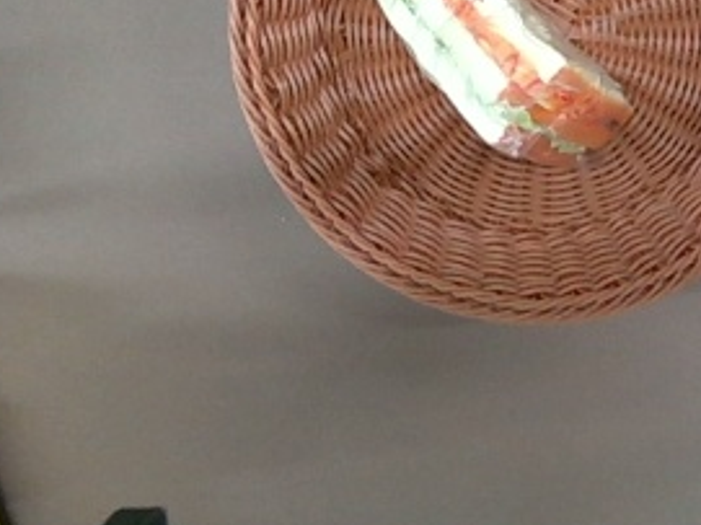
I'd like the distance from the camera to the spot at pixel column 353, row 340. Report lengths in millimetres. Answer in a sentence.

Seen from the camera, the spot at pixel column 353, row 340 lies at a depth of 601mm.

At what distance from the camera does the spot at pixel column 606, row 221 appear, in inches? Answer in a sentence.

From the lens, the spot at pixel column 606, row 221 is about 20.9in away.

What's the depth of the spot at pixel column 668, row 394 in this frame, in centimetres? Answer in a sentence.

Seen from the camera, the spot at pixel column 668, row 394 lies at a depth of 57.6cm.

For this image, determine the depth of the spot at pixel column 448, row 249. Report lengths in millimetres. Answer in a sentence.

The spot at pixel column 448, row 249 has a depth from the camera of 537mm.

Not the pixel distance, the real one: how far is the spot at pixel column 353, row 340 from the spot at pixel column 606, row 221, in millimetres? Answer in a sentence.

A string stretched from the spot at pixel column 353, row 340 to the spot at pixel column 606, row 221 would measure 167mm.

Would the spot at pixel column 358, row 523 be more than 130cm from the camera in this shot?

no

